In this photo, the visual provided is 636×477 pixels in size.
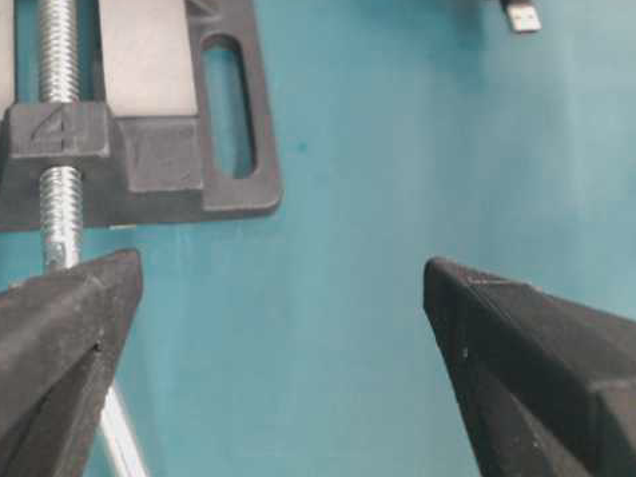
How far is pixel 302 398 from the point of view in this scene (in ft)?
1.029

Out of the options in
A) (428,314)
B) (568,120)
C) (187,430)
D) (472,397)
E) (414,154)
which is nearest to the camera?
(472,397)

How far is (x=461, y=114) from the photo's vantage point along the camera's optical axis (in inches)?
14.85

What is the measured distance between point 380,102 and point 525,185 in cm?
7.2

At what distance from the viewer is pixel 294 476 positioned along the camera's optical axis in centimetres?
30.3

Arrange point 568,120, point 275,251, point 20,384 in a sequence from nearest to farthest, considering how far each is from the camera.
point 20,384 < point 275,251 < point 568,120

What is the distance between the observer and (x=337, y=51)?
1.230 ft

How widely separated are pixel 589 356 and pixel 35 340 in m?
0.069

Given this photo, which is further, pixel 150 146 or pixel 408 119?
pixel 408 119

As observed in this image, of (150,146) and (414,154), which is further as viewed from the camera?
(414,154)

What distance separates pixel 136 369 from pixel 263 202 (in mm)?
79

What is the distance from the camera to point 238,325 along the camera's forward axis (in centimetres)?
31.8

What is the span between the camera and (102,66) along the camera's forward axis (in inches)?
12.59

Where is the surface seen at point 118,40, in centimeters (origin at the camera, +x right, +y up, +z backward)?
(-7.6, 7.6, -32.0)

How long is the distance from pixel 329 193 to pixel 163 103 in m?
0.078

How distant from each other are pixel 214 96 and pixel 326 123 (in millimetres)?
49

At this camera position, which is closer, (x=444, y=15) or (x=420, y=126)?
(x=420, y=126)

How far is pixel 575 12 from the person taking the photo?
16.35 inches

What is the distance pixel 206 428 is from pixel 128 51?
0.144 metres

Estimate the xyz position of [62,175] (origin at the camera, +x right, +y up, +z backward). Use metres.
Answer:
(-0.085, 0.021, -0.278)

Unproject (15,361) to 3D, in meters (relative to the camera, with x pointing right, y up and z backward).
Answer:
(-0.036, -0.015, -0.101)

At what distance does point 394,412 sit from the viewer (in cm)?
32.0

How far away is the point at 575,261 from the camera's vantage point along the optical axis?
362mm
